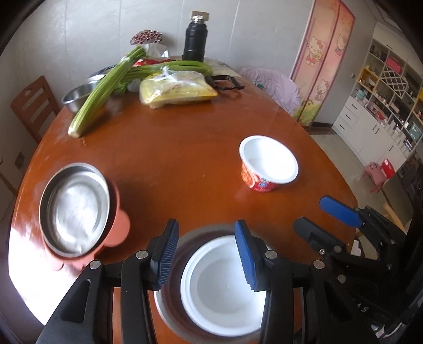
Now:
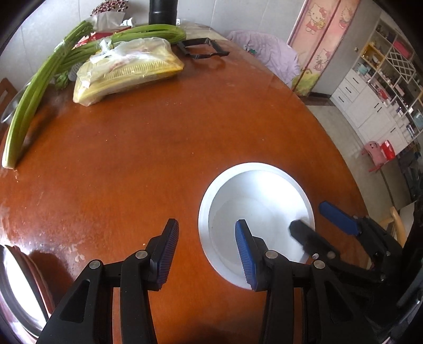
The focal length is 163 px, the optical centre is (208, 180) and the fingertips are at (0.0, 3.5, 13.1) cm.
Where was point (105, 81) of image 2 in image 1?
[169, 94]
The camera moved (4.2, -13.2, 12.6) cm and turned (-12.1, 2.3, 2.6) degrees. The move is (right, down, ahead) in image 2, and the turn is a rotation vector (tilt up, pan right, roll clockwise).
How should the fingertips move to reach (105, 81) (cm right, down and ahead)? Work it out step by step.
Match in image 1: (169, 94)
Lens distortion: too large to triangulate
Depth ≈ 18.9 cm
Right of the camera ≈ -16.8 cm
Down from the camera ≈ -16.2 cm
Offset = (right, down, depth) − fingertips = (-16.8, -16.2, 18.9) − (0.0, 3.5, 13.1) = (-16.8, -19.7, 5.8) cm
Between the fingers? no
